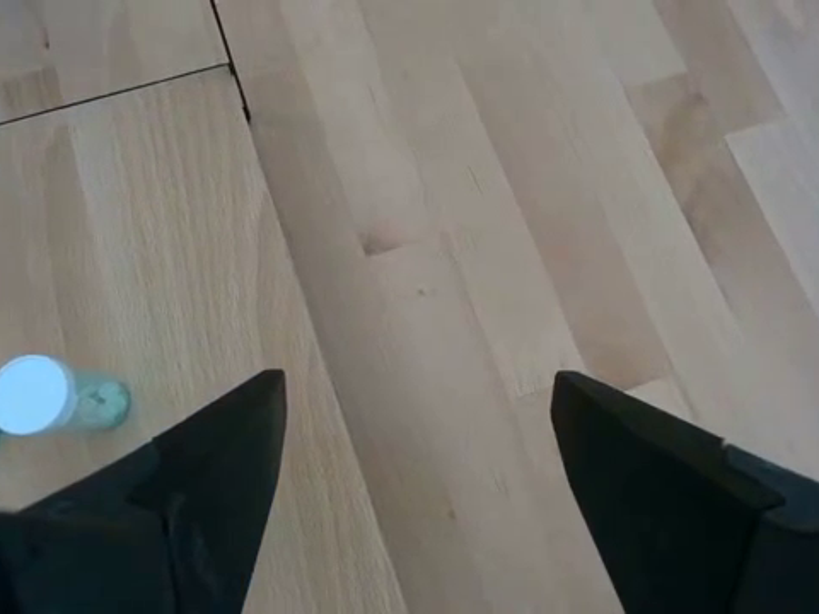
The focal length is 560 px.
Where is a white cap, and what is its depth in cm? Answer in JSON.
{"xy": [29, 391], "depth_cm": 18.4}
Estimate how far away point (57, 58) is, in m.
0.332
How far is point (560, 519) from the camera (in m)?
0.283
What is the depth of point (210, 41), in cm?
34.0
